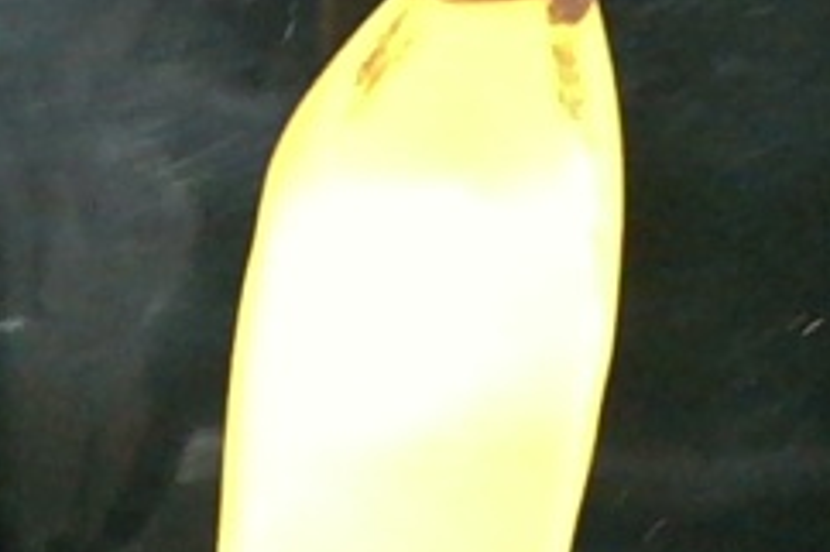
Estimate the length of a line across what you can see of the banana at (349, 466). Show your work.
True size ~ 3.5 cm
Edges: (224, 449), (581, 500)
Size in pixels = sqrt((581 - 224)**2 + (500 - 449)**2) = 361 px
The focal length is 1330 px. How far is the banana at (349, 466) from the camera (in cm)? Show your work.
Depth = focal length * true size / size in pixels = 1330 * 3.5 / 361 = 12.9 cm
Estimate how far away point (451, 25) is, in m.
0.120
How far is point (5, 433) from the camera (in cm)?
32.8
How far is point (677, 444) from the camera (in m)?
0.346
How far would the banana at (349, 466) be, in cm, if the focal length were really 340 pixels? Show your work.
Depth = focal length * true size / size in pixels = 340 * 3.5 / 361 = 3.3 cm
